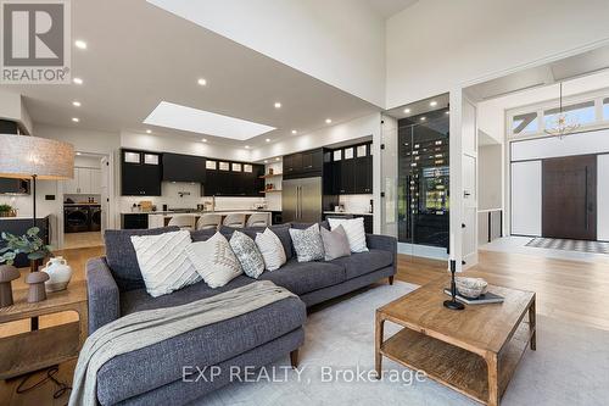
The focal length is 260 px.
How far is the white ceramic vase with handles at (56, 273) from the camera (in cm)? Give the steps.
Endpoints: (56, 256), (56, 291)
True size: about 21.5 cm
Apparent size = 291 - 256 = 35 px
Distance from the camera = focal length * true size / apparent size = 260 * 21.5 / 35 = 159.7 cm
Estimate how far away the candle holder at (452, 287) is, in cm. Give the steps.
Endpoints: (449, 259), (460, 310)
True size: about 34.3 cm
Apparent size = sqrt((460 - 449)^2 + (310 - 259)^2) = 52 px
Distance from the camera = focal length * true size / apparent size = 260 * 34.3 / 52 = 171.5 cm
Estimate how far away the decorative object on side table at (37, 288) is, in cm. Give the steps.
Endpoints: (37, 271), (37, 302)
True size: about 17.0 cm
Apparent size = 302 - 271 = 31 px
Distance from the camera = focal length * true size / apparent size = 260 * 17.0 / 31 = 142.6 cm
